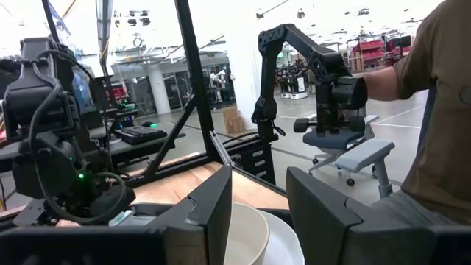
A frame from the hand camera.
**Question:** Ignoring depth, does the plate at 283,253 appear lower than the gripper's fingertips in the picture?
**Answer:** Yes.

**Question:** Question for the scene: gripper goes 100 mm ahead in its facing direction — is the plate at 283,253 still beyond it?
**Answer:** Yes.

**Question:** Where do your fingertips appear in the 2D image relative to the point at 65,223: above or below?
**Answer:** In the 2D image, the fingertips are above the point at 65,223.

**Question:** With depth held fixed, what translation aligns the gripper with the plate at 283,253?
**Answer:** 56 mm to the right and 226 mm down, roughly.

